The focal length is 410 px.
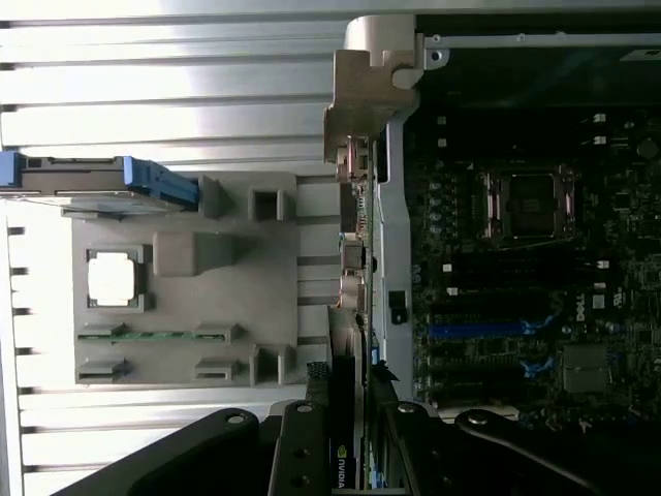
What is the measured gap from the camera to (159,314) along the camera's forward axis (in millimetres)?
396

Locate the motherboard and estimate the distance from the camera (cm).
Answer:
[515,258], 38.4 cm

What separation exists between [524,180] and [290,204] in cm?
22.4

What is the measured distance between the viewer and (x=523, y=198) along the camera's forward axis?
38.3 cm

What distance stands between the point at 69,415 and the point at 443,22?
1.558 feet

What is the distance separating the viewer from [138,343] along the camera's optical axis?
39.6 cm

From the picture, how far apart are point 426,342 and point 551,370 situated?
127mm

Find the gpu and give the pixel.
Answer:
[351, 258]

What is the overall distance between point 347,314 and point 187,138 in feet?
1.033

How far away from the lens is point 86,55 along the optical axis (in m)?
0.395

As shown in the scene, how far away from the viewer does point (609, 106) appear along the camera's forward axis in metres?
0.383

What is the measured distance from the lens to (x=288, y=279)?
39.9 centimetres

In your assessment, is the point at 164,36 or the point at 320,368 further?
the point at 164,36

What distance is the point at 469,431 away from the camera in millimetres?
96

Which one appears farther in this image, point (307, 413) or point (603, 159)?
point (603, 159)

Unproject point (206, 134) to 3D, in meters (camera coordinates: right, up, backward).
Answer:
(-0.122, 0.116, -0.399)

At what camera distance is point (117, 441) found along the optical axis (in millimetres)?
405

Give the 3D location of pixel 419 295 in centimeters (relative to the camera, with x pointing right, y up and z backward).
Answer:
(8.6, -4.0, -38.7)

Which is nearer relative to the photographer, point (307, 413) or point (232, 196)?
point (307, 413)
